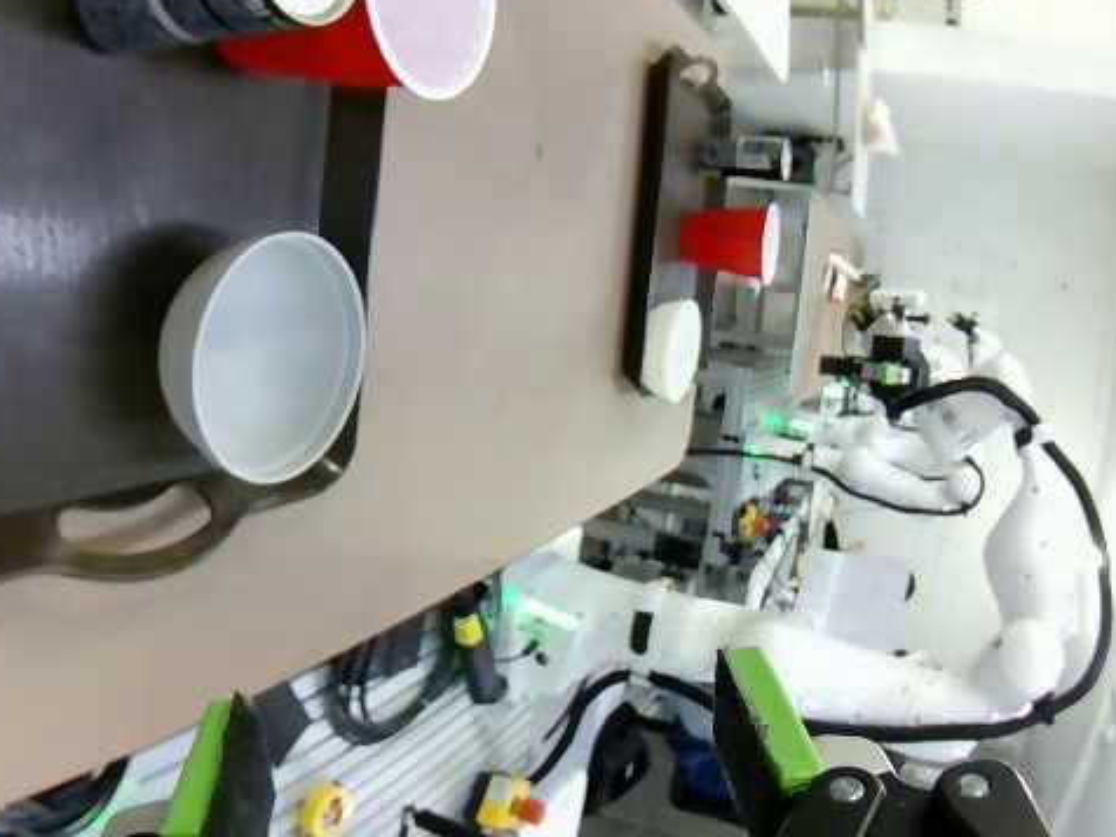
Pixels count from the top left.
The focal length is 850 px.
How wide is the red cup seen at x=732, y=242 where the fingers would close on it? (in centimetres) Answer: 7.6 centimetres
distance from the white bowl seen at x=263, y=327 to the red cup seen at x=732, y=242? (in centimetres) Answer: 71.0 centimetres
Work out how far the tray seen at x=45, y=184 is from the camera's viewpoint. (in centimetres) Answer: 30.6 centimetres
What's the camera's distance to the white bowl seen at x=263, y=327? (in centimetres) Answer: 40.9 centimetres
